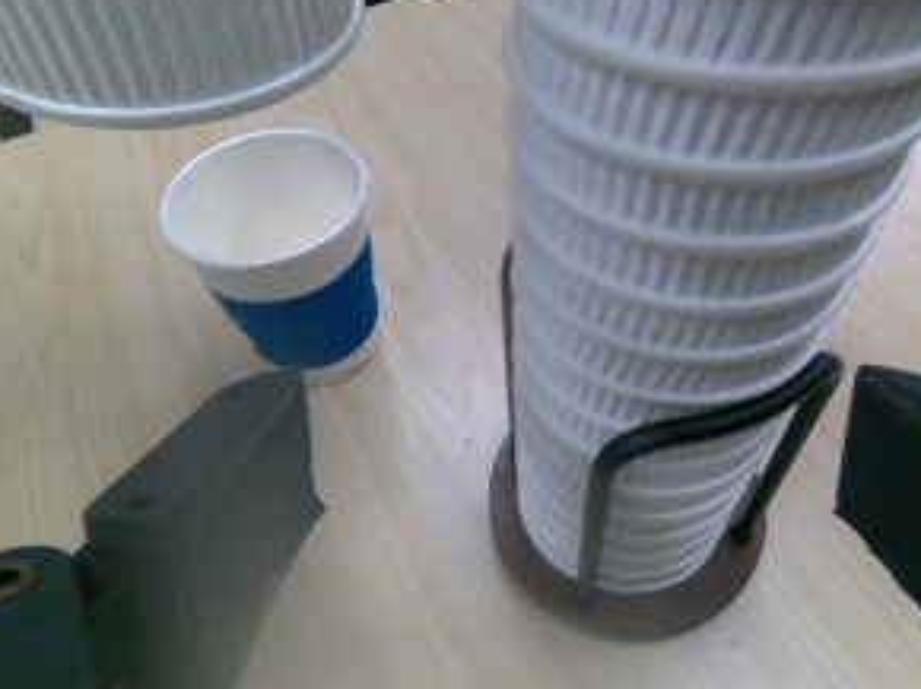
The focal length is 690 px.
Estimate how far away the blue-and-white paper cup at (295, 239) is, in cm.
28.8
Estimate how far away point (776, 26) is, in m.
0.09
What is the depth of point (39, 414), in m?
0.32
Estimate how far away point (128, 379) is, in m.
0.33
